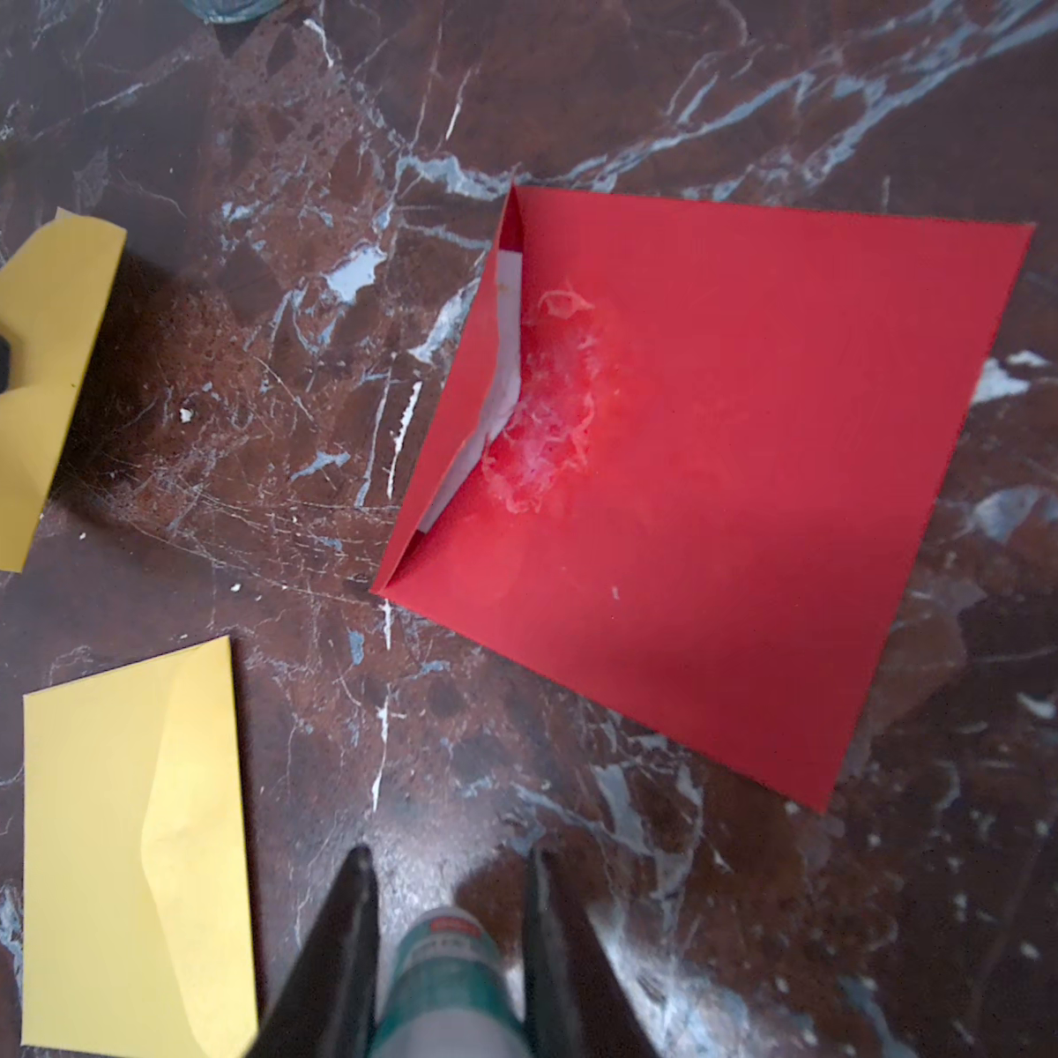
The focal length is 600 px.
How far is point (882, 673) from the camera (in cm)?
11.3
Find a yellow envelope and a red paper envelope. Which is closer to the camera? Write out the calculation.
Yellow envelope: pixel (140, 945), depth: about 18.4 cm
Red paper envelope: pixel (674, 534), depth: about 13.1 cm
Compare the depths: 13.1 < 18.4
Answer: red paper envelope
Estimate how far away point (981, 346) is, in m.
0.112
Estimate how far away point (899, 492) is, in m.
0.114
